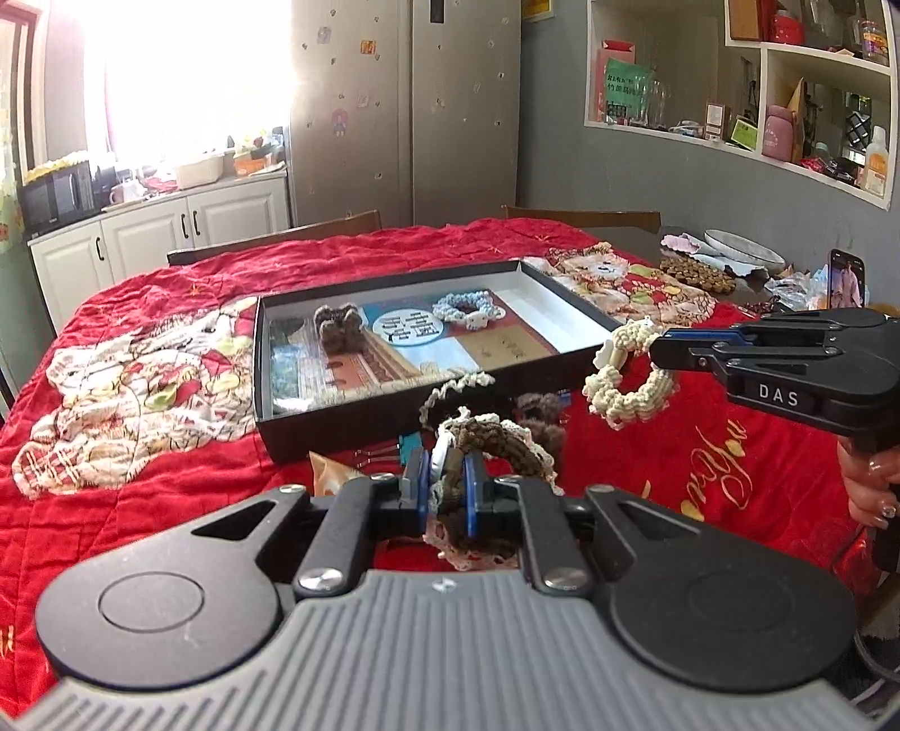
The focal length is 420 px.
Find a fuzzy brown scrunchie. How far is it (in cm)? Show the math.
Pixel: (337, 326)
Endpoints: (316, 331), (362, 328)
Apparent span = sqrt((362 - 316)^2 + (331 - 328)^2) = 46 px
True span: about 4.3 cm
Distance from the camera = focal length * true span / apparent span = 420 * 4.3 / 46 = 39.3 cm
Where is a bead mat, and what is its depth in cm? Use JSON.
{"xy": [697, 273], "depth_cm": 65.8}
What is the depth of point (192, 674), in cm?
3.4
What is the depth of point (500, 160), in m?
1.57
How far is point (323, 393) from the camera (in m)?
0.33
